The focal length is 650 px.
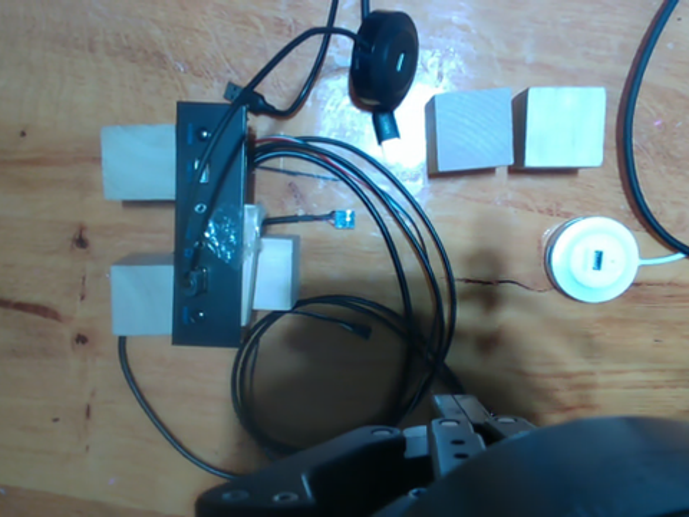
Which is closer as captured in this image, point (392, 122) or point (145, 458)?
point (392, 122)

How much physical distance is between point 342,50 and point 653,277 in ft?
0.909

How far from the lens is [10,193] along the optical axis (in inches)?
18.76

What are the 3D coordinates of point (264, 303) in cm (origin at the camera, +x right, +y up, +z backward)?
(-5.3, -3.0, -43.0)

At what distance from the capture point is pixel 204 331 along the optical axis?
0.398 metres

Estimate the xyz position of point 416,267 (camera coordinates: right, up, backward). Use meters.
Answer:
(0.053, -0.007, -0.475)

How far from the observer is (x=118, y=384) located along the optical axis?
49.0cm

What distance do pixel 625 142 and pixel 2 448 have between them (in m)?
0.512

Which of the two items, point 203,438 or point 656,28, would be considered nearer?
point 656,28

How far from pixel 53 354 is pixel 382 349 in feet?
0.809

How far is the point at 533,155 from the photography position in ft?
1.367

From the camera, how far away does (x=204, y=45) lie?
46.3 cm

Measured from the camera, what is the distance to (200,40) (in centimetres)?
46.2

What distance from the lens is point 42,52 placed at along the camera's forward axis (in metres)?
0.466

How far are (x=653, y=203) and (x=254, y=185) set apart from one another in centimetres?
28.6

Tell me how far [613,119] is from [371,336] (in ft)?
0.759

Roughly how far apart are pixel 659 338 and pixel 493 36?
0.816 ft

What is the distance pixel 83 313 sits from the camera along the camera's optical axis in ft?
1.590

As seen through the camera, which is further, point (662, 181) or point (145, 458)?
point (145, 458)

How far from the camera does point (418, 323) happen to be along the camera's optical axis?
1.570 feet

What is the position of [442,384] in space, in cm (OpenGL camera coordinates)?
(7.3, -9.3, -48.3)
